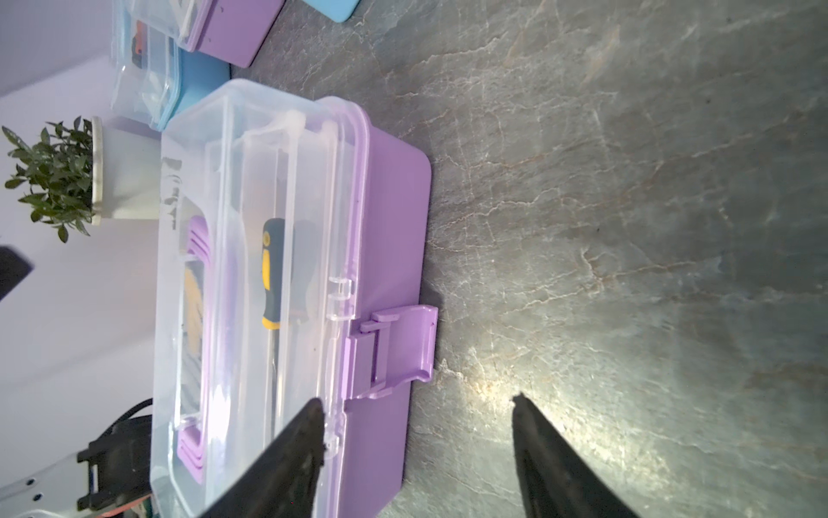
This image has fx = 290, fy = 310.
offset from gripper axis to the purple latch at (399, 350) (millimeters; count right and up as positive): (-10, -44)
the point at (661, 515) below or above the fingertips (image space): below
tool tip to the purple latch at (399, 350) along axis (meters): 0.074
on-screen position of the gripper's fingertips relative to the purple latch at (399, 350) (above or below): below
